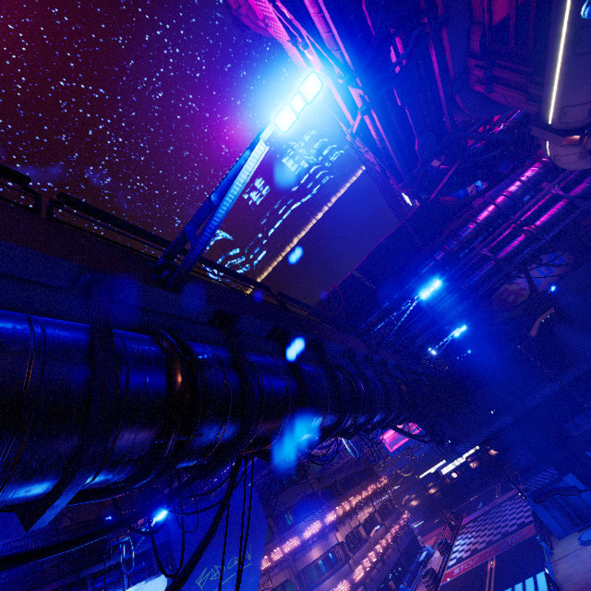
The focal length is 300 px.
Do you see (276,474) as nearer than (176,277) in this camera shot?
No

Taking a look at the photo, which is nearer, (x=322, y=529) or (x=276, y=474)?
(x=276, y=474)

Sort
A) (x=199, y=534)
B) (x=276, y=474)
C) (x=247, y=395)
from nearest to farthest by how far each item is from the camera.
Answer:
(x=247, y=395) → (x=199, y=534) → (x=276, y=474)

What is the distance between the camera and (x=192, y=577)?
50.6 ft

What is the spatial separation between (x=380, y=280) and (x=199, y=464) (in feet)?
62.8

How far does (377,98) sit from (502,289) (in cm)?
2847

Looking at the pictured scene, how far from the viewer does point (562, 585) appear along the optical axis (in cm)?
1706

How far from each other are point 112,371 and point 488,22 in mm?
12229

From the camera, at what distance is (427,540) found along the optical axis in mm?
43469

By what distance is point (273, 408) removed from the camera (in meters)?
4.79

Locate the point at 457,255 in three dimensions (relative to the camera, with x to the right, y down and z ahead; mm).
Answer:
(11029, -2734, 20109)

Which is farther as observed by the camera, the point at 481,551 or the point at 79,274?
the point at 481,551

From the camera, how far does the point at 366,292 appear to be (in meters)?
21.8

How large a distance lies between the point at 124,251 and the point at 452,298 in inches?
788

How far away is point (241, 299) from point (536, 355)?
3011 cm

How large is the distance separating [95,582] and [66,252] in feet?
58.9

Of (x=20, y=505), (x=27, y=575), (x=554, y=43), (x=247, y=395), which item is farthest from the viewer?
(x=27, y=575)

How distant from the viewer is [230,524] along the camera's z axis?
18.8m

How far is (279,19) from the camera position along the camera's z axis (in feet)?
32.3

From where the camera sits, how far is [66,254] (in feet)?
10.3

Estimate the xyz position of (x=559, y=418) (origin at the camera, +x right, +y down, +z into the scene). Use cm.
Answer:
(2218, 1037, 2486)

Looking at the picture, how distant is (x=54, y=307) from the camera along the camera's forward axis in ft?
11.4

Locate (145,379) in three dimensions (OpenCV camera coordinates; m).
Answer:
(-1.62, 0.90, 3.18)
